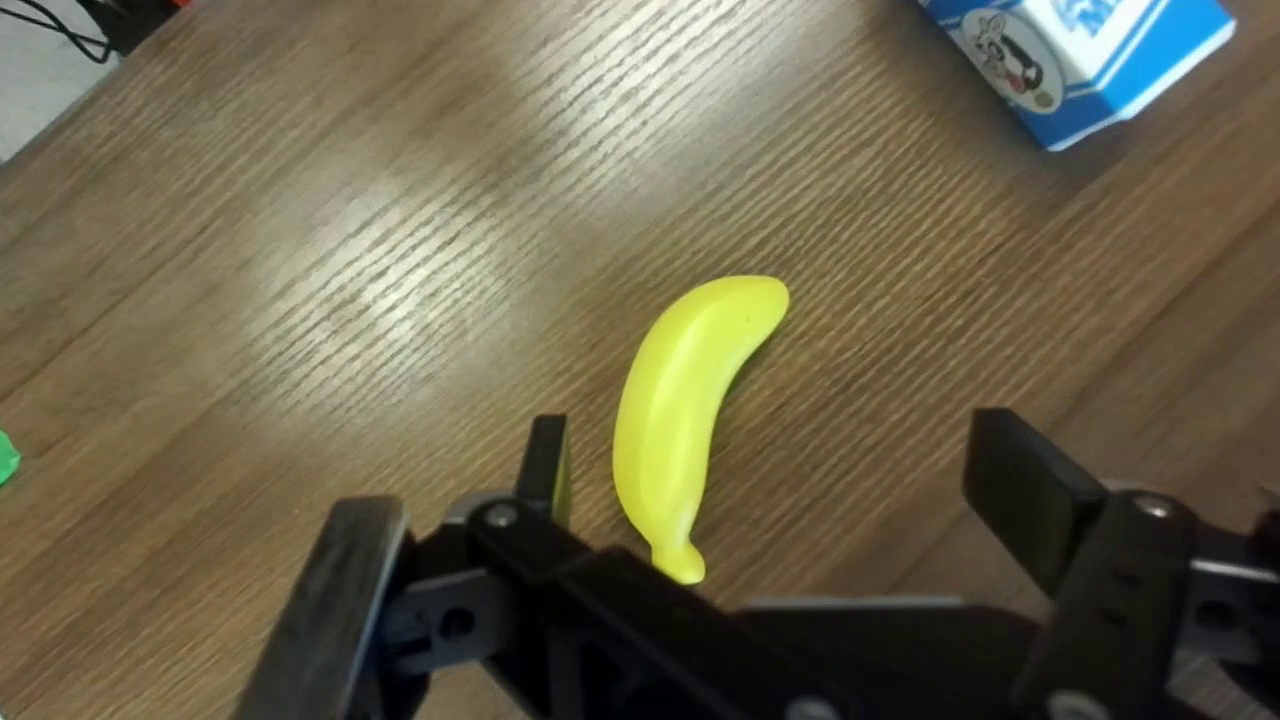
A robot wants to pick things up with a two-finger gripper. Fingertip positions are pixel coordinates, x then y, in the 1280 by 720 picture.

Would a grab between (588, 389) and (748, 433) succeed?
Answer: Yes

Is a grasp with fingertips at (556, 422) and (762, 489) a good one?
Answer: Yes

